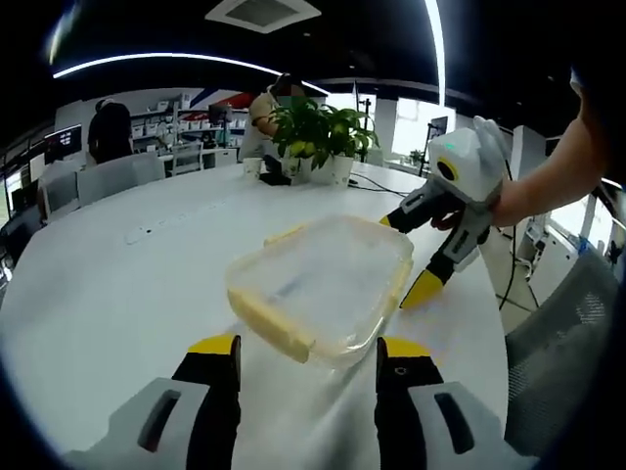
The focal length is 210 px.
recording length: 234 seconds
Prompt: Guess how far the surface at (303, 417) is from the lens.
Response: 0.107 m

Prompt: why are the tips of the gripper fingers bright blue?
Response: the gripper fingertips are actually yellow, not blue.

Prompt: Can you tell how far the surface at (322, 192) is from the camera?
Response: 0.622 m

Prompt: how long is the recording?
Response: the recording is 234 seconds long.

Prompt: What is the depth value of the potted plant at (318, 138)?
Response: 0.612 m

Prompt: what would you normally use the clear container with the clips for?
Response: it's normally used for storing food or other small items.

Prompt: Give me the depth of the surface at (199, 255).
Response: 0.270 m

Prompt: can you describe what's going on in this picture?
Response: it's a wide fisheye view of an office-like room with a big white table, where a clear container with yellowish clips sits in front of the gripper. someone's arm reaches in from the right holding another gripper beside the container. there are leafy green plants on the table, with people and shelves in the background.

